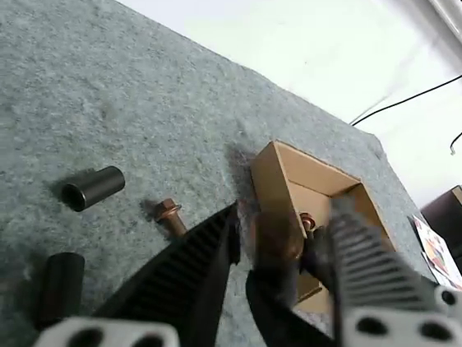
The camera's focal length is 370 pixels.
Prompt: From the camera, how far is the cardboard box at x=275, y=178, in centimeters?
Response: 33.7

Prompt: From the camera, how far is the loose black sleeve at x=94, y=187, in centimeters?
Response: 22.1

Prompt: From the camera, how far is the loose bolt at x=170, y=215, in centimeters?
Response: 25.2

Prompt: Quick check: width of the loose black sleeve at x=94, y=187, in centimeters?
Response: 1.8

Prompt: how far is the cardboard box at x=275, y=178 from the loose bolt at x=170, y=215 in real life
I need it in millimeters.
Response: 115

